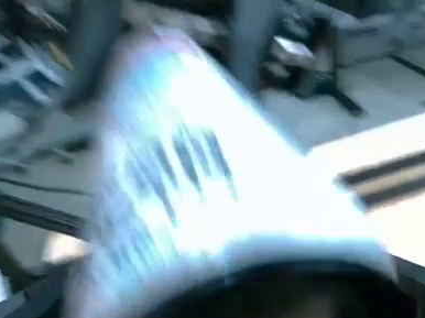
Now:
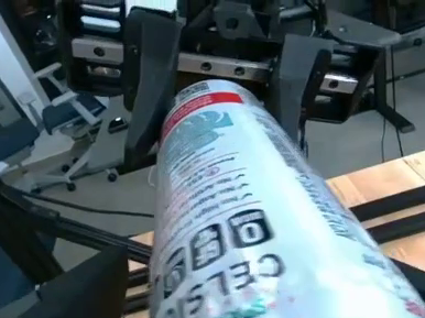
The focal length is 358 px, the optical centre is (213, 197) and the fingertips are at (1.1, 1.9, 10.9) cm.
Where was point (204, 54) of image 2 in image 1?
[153, 3]
